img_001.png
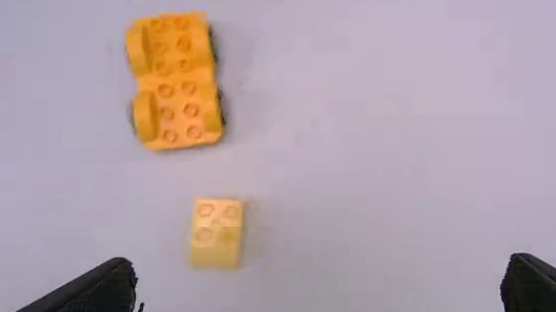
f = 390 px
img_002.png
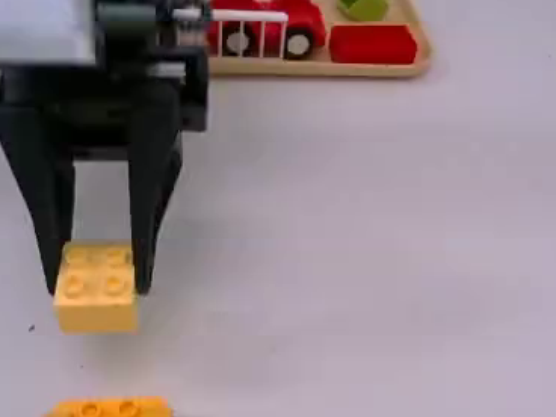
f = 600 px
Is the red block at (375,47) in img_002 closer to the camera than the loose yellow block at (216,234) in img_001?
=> No
